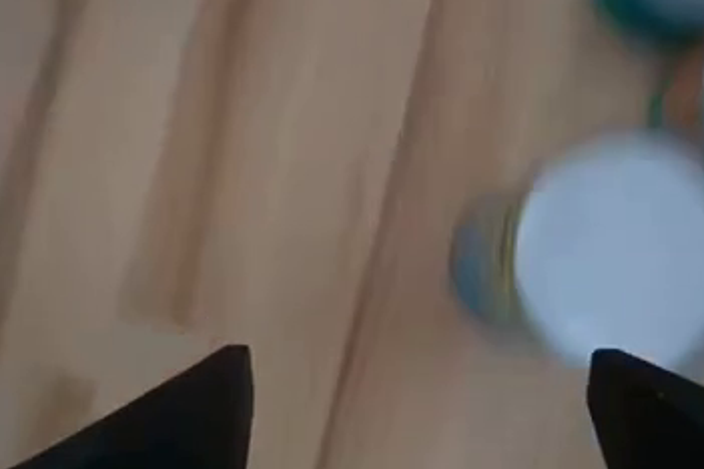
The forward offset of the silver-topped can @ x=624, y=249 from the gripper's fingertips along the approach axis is 0.071 m.
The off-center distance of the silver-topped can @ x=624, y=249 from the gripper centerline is 0.058 m to the right.
